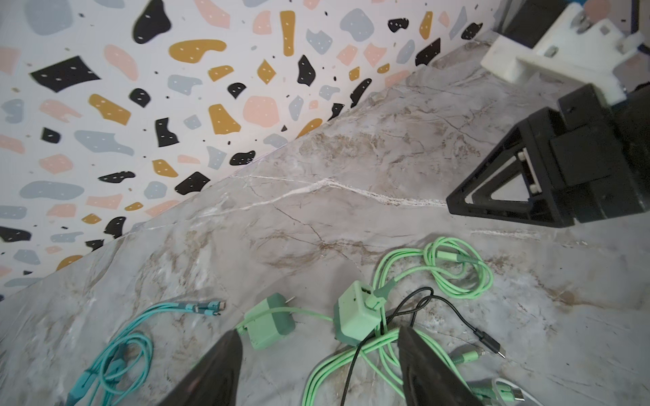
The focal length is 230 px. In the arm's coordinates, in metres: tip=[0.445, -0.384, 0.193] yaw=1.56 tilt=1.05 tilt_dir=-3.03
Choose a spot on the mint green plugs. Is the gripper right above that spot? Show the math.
Mint green plugs: pixel (357, 318)
Where the gripper would land: (353, 354)
Offset right in the picture ≈ 0.009 m
Offset up in the picture ≈ 0.025 m
Picture right, in the arm's axes = (cos(yaw), sin(yaw)) = (cos(1.56), sin(1.56)) = (0.011, 1.000)
Picture up, in the arm's axes = (-sin(yaw), cos(yaw)) = (-1.000, 0.011)
Move = offset right · picture right + offset up · picture up = 0.009 · (0.011, 1.000) + 0.025 · (-1.000, 0.011) = (-0.025, 0.009) m
Goal = tip + move = (0.445, -0.384) + (-0.025, 0.009) = (0.420, -0.375) m
Length of the move = √((-0.025)² + 0.009²) = 0.027 m
Lined up (within 0.02 m)? 0.027 ≥ 0.02, so no
